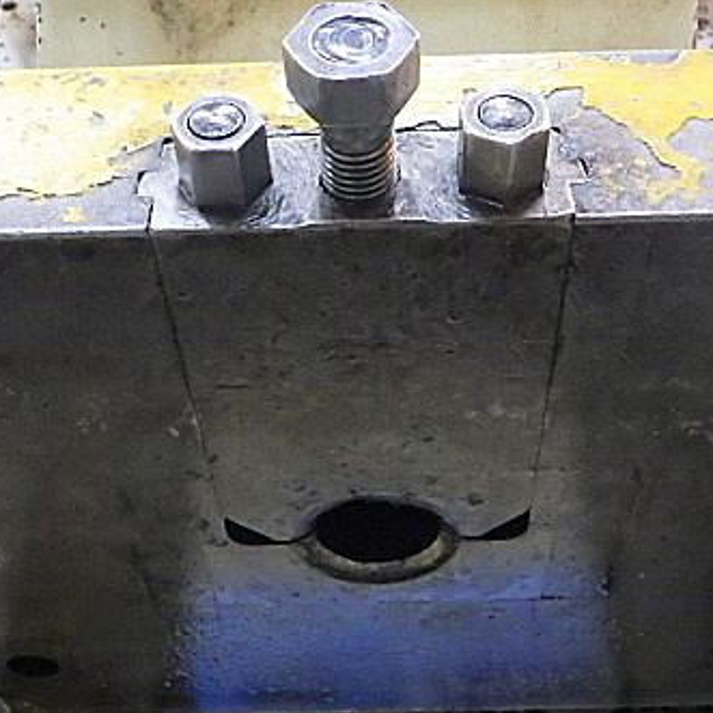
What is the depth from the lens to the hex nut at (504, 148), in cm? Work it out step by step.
Opposite edges: (504, 88), (504, 208)
True span across the view ~ 3.4 cm
Span in pixels = 208 - 88 = 120 px
Focal length ~ 1110 px
Distance = focal length * true span / span in pixels = 1110 * 3.4 / 120 = 31.4 cm
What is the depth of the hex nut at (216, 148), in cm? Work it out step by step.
Opposite edges: (221, 96), (221, 215)
True span across the view ~ 3.4 cm
Span in pixels = 215 - 96 = 119 px
Distance = focal length * true span / span in pixels = 1110 * 3.4 / 119 = 31.7 cm
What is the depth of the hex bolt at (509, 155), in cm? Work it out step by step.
Opposite edges: (504, 88), (504, 208)
True span across the view ~ 3.4 cm
Span in pixels = 208 - 88 = 120 px
Distance = focal length * true span / span in pixels = 1110 * 3.4 / 120 = 31.4 cm
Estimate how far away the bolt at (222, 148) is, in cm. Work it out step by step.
Opposite edges: (221, 96), (222, 216)
True span across the view ~ 3.4 cm
Span in pixels = sqrt((222 - 221)**2 + (216 - 96)**2) = 120 px
Distance = focal length * true span / span in pixels = 1110 * 3.4 / 120 = 31.4 cm
